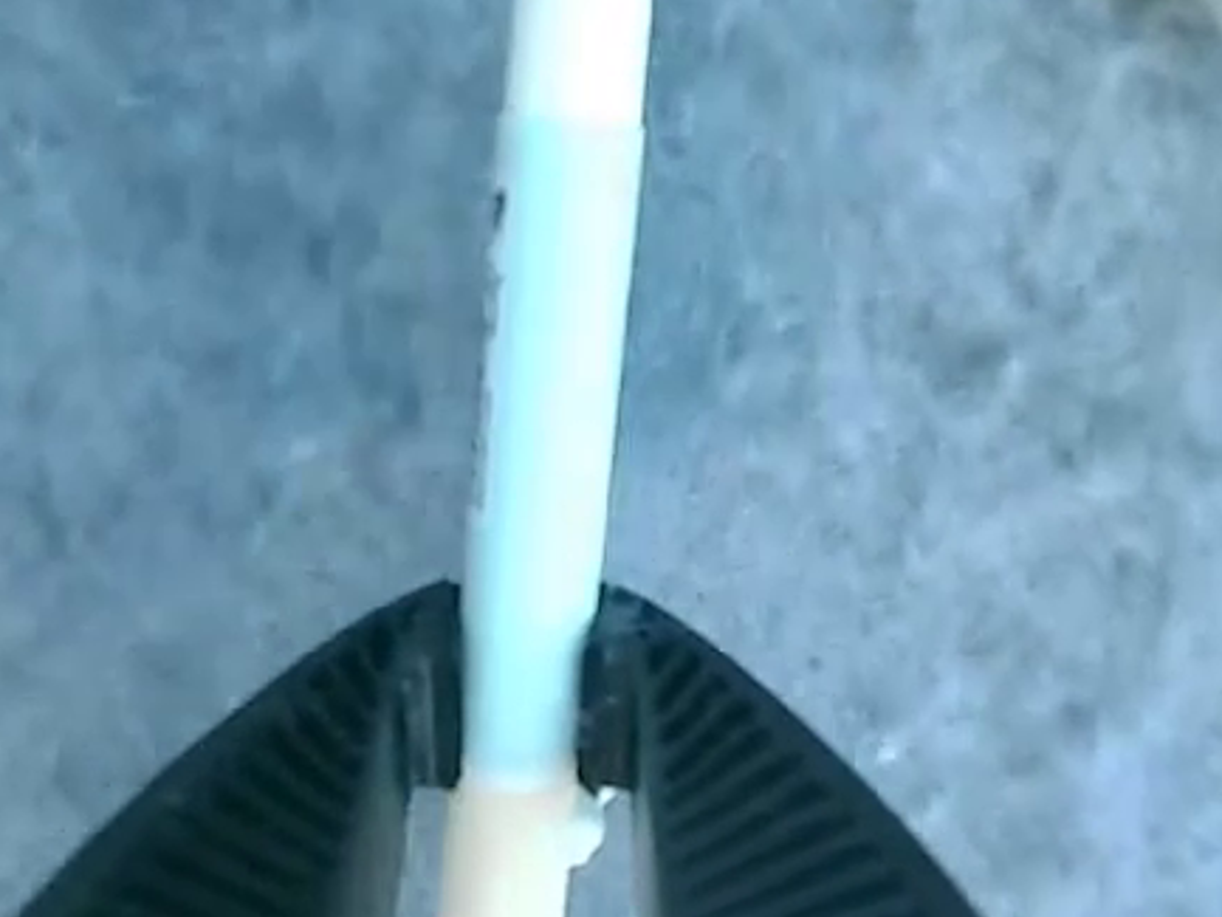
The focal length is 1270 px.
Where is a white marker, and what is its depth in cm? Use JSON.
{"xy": [571, 134], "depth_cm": 10.8}
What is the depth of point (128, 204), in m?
0.137
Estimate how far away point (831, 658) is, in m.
0.145
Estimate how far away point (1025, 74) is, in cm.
13.0
